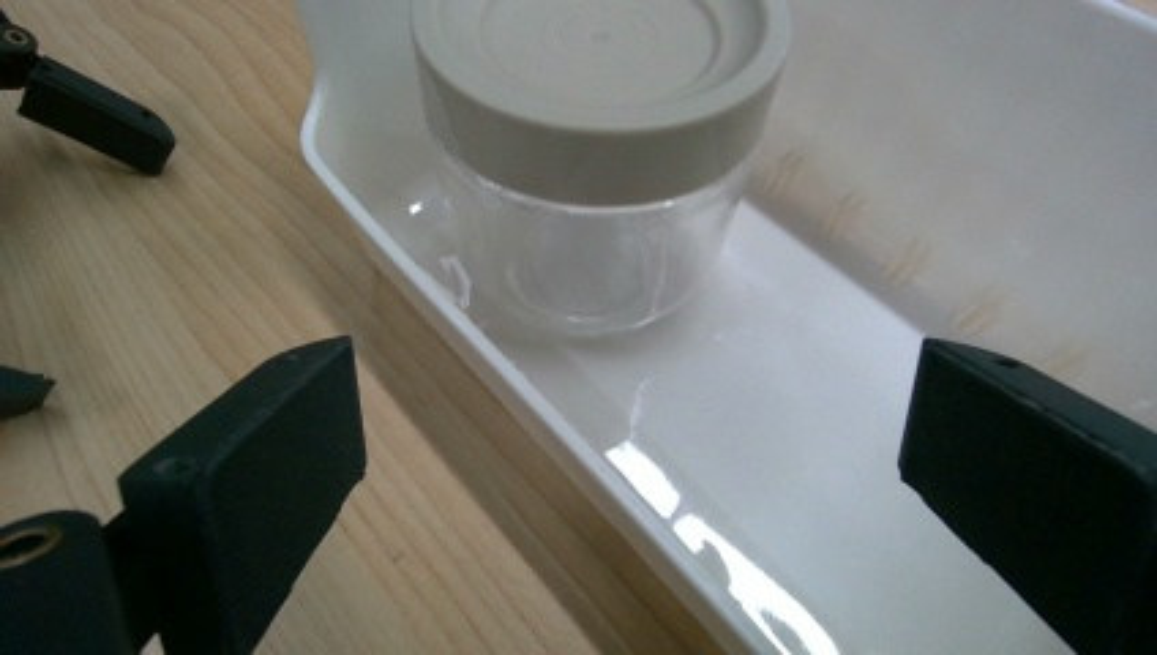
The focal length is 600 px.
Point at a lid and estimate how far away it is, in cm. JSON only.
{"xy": [596, 99], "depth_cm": 11.5}
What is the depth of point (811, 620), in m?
0.146
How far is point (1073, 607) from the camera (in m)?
0.067
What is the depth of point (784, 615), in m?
0.147
